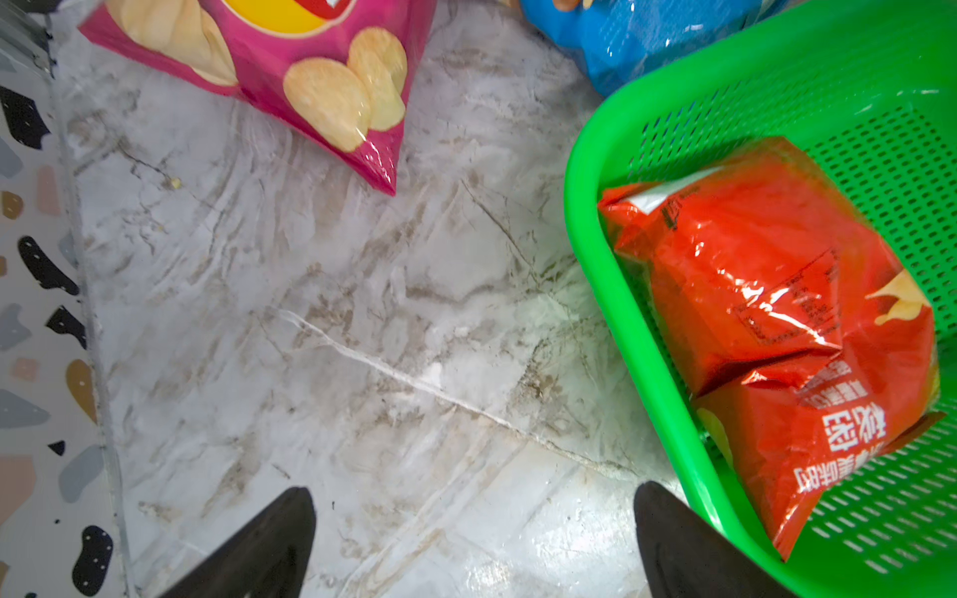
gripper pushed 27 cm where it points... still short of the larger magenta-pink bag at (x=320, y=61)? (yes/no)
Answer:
No.
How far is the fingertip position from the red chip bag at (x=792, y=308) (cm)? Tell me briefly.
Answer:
Roughly 17.3 cm.
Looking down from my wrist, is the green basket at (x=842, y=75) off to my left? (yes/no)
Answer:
No.
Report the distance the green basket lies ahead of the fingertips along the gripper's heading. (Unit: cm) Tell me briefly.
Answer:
It's 19.0 cm.
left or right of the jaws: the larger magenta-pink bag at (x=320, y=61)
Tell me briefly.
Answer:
I'd say left.
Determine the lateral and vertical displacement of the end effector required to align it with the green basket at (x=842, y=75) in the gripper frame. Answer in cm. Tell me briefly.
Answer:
Shift 23.5 cm to the right and 11.7 cm up.
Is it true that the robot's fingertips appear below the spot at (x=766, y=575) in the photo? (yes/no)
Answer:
No.
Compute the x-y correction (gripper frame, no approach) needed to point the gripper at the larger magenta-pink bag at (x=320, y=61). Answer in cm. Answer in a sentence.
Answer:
Move the gripper 9.6 cm to the left and 12.4 cm up.
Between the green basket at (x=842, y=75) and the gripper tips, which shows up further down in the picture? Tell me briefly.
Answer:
In the picture, the gripper tips appear further down.
